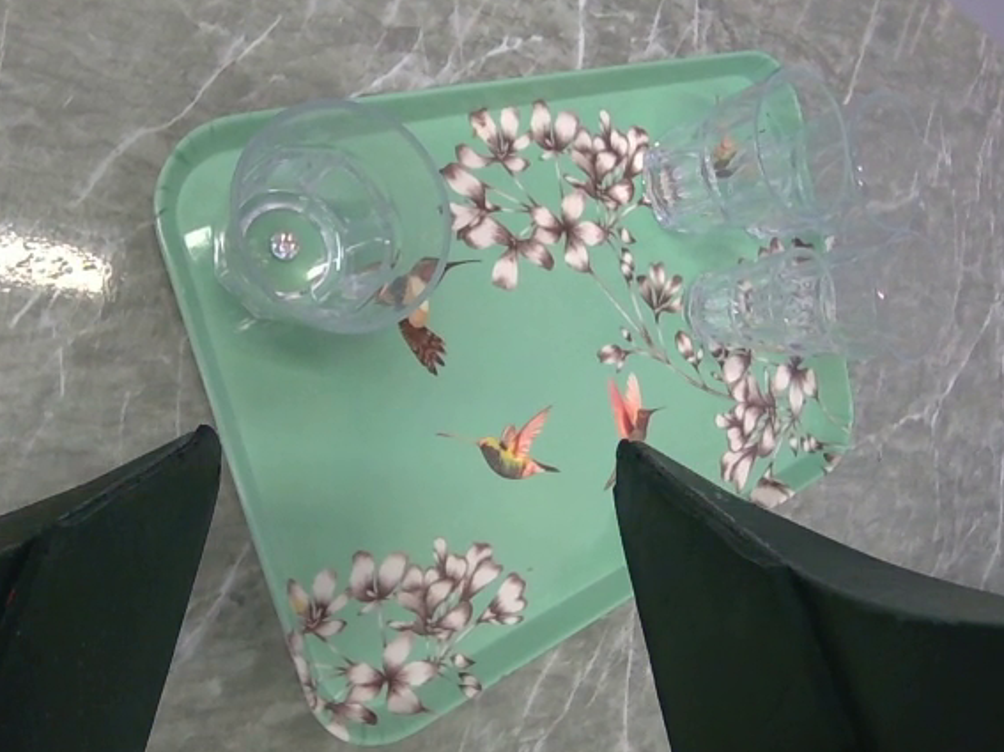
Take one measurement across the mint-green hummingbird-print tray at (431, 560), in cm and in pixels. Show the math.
Physical span ≈ 31.1 cm
Opposite edges: (452, 87), (577, 628)
Span in pixels = √((577 - 452)² + (628 - 87)²) = 555 px
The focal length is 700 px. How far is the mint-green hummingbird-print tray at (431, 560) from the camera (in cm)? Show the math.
Distance from the camera = focal length × physical span / span in pixels = 700 × 31.1 / 555 = 39.2 cm
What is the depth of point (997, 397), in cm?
67.9
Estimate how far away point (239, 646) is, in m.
0.32
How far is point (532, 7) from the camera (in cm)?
40.0
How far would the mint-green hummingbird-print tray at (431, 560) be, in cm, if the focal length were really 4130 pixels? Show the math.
Distance from the camera = focal length × physical span / span in pixels = 4130 × 31.1 / 555 = 231.4 cm
